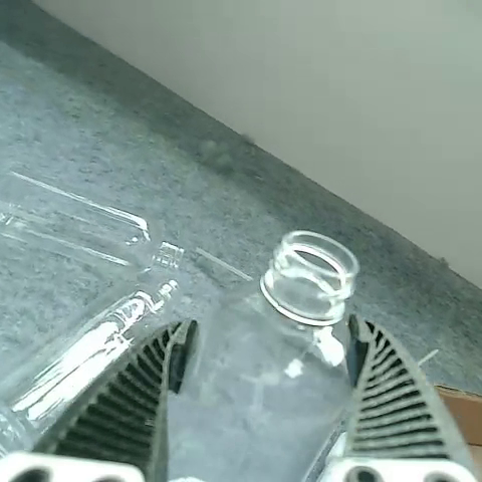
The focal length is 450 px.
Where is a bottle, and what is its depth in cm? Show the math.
Location: (263, 399)
Opposite edges: (195, 353), (346, 361)
Apparent size = sqrt((346 - 195)^2 + (361 - 353)^2) = 151 px
Actual size ≈ 3.9 cm
Distance = focal length * actual size / apparent size = 450 * 3.9 / 151 = 11.6 cm
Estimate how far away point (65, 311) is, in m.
0.255
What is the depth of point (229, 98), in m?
0.519
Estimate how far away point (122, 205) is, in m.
0.348
